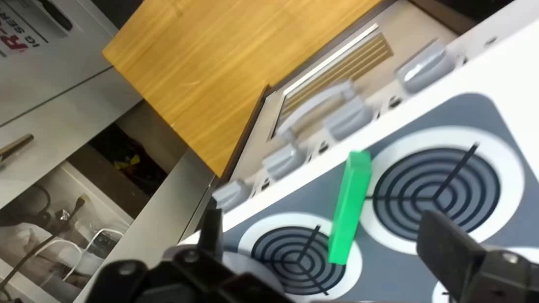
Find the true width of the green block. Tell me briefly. It measures about 1.9 cm.
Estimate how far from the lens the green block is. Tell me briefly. 27.2 cm.
